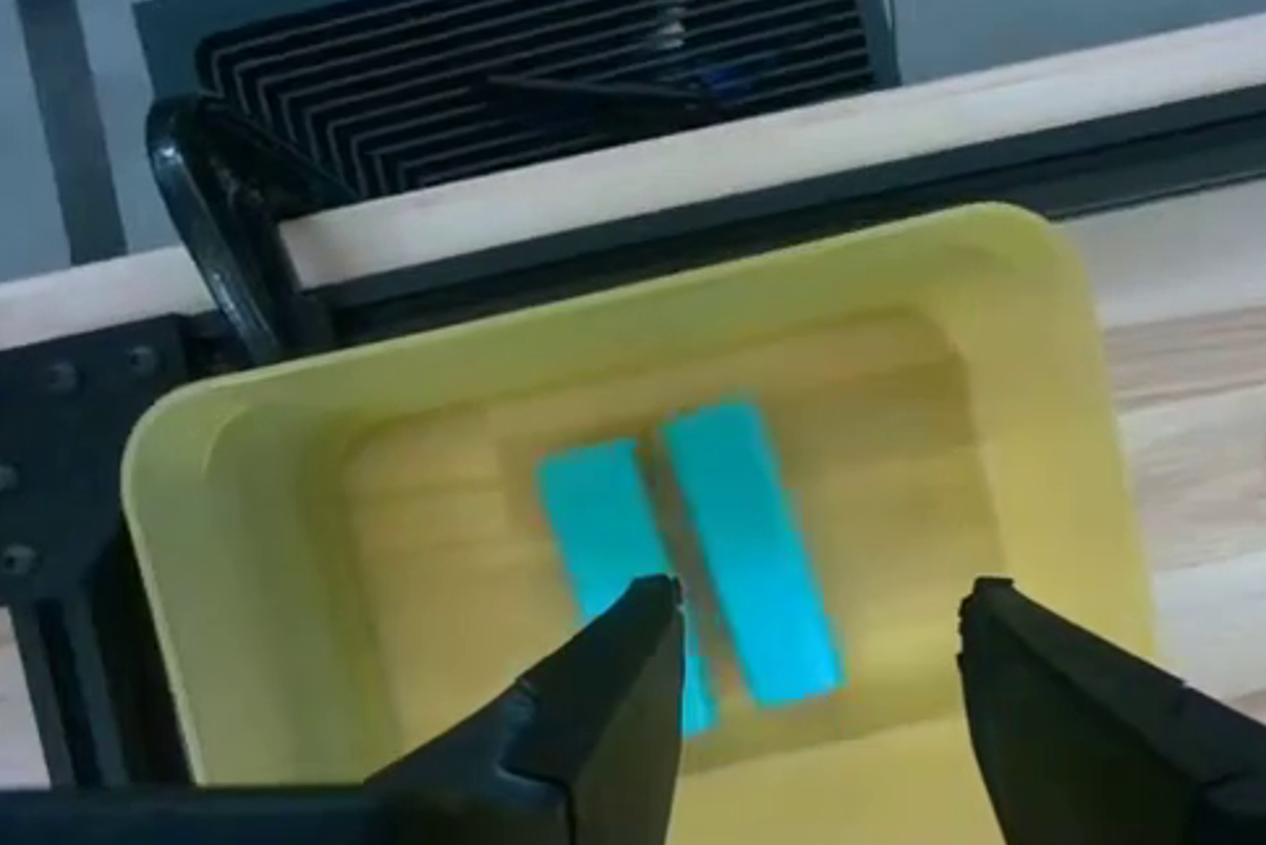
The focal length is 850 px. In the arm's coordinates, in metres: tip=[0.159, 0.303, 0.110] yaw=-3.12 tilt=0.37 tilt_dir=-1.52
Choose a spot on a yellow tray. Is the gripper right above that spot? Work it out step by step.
Yellow tray: pixel (247, 485)
Going straight down, the gripper lands at: (795, 553)
Gap right in the picture ~ -0.125 m
Gap up in the picture ~ 0.018 m
Picture right, in the arm's axes = (cos(yaw), sin(yaw)) = (cos(-3.12), sin(-3.12)) = (-1.000, -0.022)
Picture up, in the arm's axes = (-sin(yaw), cos(yaw)) = (0.022, -1.000)
Move = gap right * picture right + gap up * picture up = -0.125 * (-1.000, -0.022) + 0.018 * (0.022, -1.000) = (0.125, -0.015) m
Target = tip + move = (0.159, 0.303) + (0.125, -0.015) = (0.284, 0.288) m
Distance to move = sqrt(0.125**2 + (-0.015)**2) = 0.126 m
Lined up (within 0.02 m)? 0.126 >= 0.02, so no
